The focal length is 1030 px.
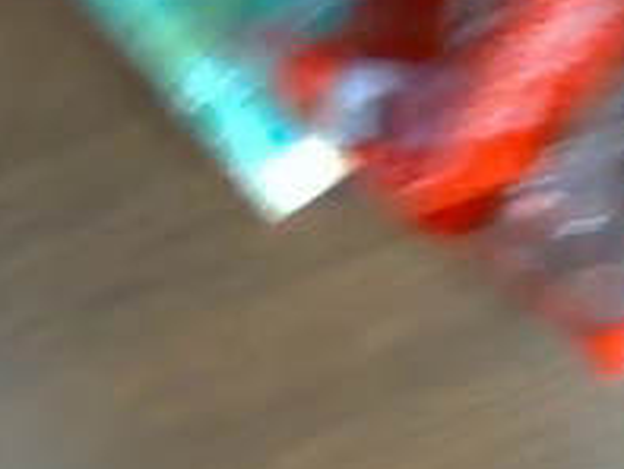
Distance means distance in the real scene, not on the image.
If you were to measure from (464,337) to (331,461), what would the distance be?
0.158 feet

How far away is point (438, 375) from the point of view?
0.274m

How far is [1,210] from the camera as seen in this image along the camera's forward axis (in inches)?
9.82

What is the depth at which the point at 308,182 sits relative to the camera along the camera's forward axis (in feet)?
0.753

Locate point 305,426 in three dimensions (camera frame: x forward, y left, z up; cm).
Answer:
(27.5, 0.0, -4.9)

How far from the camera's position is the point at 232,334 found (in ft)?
0.868

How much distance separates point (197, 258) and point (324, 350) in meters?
0.040

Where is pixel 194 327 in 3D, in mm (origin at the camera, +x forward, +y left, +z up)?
(263, 27, -22)

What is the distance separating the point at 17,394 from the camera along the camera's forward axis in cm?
26.5

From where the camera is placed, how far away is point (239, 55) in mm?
211

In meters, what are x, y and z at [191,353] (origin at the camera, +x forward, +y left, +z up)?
(0.265, 0.028, -0.029)

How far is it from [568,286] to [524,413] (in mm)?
63

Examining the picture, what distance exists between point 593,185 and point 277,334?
9.1 centimetres

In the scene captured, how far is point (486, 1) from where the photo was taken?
0.557 ft

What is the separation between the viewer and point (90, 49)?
23.8 cm

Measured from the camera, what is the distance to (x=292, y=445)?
27.8 centimetres
